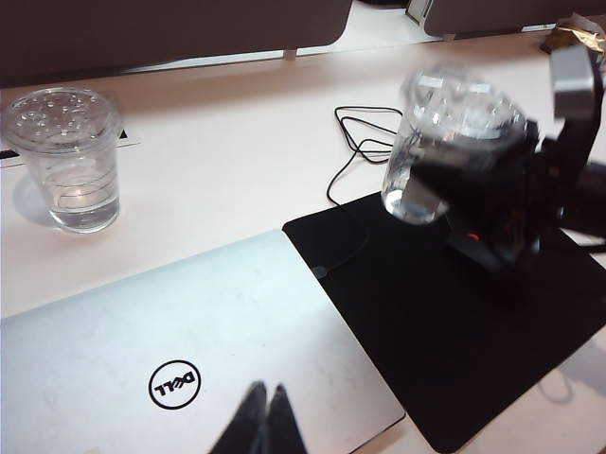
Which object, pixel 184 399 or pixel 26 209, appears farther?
pixel 26 209

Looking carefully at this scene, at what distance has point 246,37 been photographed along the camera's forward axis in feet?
2.244

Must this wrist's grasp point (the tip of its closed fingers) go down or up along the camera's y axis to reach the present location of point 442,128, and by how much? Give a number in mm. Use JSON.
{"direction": "up", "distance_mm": 110}

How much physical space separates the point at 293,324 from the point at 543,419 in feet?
0.849

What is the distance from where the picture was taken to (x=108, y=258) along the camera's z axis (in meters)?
0.438

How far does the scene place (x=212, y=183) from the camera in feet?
1.755

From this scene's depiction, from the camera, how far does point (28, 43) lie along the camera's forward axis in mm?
536

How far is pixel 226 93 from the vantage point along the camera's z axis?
26.26 inches

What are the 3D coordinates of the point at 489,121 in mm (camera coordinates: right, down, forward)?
(131, -79, 319)

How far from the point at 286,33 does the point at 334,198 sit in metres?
0.331

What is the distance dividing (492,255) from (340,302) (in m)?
0.198

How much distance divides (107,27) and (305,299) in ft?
1.473

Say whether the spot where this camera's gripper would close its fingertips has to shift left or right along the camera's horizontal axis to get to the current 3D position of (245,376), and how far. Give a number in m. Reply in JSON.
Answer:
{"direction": "left", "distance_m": 0.046}

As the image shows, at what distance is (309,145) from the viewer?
2.045 ft

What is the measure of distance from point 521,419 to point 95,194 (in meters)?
0.462

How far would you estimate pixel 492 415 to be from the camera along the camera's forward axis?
0.405 m

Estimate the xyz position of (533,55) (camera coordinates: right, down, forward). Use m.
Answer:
(0.515, -0.401, 1.001)

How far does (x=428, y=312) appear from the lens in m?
0.464

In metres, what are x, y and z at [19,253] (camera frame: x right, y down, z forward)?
(-0.285, 0.025, 0.422)

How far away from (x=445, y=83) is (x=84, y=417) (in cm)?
37.3

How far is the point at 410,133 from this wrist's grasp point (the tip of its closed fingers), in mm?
273

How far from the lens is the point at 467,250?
51.6 cm

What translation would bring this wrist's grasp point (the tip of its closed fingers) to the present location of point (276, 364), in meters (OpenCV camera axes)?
(-0.021, 0.083, 0.285)

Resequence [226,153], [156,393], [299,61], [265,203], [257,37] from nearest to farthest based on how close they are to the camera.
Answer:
[156,393], [265,203], [226,153], [257,37], [299,61]

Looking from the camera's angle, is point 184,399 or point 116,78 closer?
point 184,399

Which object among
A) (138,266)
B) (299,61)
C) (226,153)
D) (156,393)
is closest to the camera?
(156,393)

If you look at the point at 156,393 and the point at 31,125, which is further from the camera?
the point at 31,125
